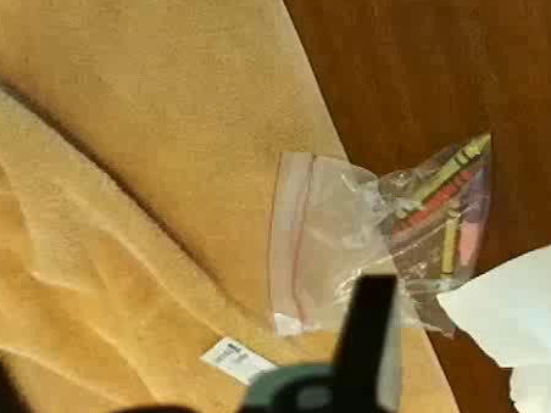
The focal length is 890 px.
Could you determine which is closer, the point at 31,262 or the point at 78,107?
the point at 78,107

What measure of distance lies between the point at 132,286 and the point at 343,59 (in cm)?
23.7

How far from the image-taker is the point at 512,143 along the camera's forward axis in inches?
20.88

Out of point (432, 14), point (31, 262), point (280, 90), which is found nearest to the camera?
point (432, 14)

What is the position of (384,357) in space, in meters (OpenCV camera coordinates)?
(0.016, 0.022, 0.132)

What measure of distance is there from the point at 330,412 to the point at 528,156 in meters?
0.44

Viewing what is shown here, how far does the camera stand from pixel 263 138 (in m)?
0.58

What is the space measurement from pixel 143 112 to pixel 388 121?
160 mm

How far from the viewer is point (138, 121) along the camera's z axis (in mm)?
610

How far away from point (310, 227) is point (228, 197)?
63 millimetres

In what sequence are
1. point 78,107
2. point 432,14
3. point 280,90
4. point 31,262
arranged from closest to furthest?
point 432,14 < point 280,90 < point 78,107 < point 31,262

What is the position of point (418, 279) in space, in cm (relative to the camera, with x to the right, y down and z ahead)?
(9.5, 4.9, 59.4)

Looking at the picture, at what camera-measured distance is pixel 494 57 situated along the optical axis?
0.51 m

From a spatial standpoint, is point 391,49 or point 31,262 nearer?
point 391,49

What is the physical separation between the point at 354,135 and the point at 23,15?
0.22 meters

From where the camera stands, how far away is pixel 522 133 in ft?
1.72

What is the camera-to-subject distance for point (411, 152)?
1.829 feet

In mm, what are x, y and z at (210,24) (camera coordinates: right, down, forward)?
(-37, -109, 557)

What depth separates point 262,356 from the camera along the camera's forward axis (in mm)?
656

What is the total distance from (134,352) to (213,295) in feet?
0.29

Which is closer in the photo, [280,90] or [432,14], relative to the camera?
[432,14]

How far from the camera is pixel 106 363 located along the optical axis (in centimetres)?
71.7

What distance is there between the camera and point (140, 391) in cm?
71.9
